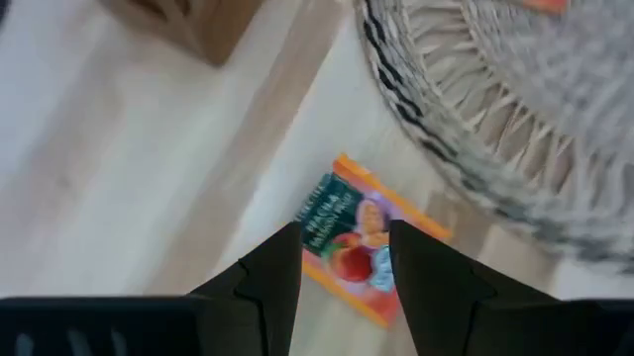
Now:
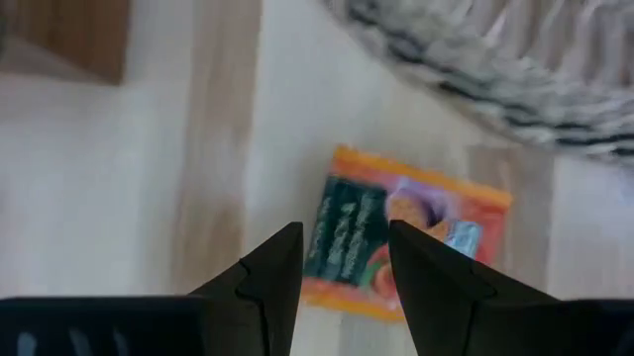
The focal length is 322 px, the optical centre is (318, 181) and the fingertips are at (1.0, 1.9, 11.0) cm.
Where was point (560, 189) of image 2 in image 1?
[489, 248]
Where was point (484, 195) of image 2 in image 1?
[432, 227]
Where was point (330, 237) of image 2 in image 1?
[313, 213]
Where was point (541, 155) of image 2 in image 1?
[481, 217]
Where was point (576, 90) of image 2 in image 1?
[518, 180]
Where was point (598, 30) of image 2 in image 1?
[545, 146]
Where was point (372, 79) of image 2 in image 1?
[382, 122]
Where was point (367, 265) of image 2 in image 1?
[331, 243]
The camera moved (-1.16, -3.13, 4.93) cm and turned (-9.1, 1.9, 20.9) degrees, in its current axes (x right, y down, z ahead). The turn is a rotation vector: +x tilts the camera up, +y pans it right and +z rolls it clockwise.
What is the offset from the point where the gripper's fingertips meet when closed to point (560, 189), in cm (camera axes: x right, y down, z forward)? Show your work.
Match in image 1: (489, 248)
Lens distortion: small
With the camera's turn undone = (489, 248) rotated by (9.1, -1.9, -20.9) degrees = (478, 135)
Shift in x = 478 - 560 = -82 px
Pixels from centre = 478 - 318 = 160 px
Depth = (focal length * move right - pixels from centre * move ahead) / shift = (322 * (-1.16) - 160 * 4.93) / (-82) = (-373.52 - 788.8) / (-82) = -1162.32 / (-82) = 14.2 cm
Right of the camera = (x - centre x) * depth / focal length = (560 - 318) * 14.2 / 322 = 10.7 cm
Down from the camera = (y - centre y) * depth / focal length = (189 - 181) * 14.2 / 322 = 0.4 cm
Offset = (right, down, depth) - fingertips = (10.7, 0.4, 14.2) - (1.0, 1.9, 11.0) = (9.7, -1.5, 3.2) cm
Between the fingers? no
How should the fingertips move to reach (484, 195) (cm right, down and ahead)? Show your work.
Match in image 1: (432, 227)
Lens distortion: small
With the camera's turn undone = (432, 227) rotated by (9.1, -1.9, -20.9) degrees = (420, 135)
Shift in x = 420 - 484 = -64 px
Pixels from centre = 420 - 318 = 102 px
Depth = (focal length * move right - pixels from centre * move ahead) / shift = (322 * (-1.16) - 102 * 4.93) / (-64) = (-373.52 - 502.86) / (-64) = -876.38 / (-64) = 13.7 cm
Right of the camera = (x - centre x) * depth / focal length = (484 - 318) * 13.7 / 322 = 7.1 cm
Down from the camera = (y - centre y) * depth / focal length = (195 - 181) * 13.7 / 322 = 0.6 cm
Offset = (right, down, depth) - fingertips = (7.1, 0.6, 13.7) - (1.0, 1.9, 11.0) = (6.1, -1.3, 2.7) cm
Between the fingers? no
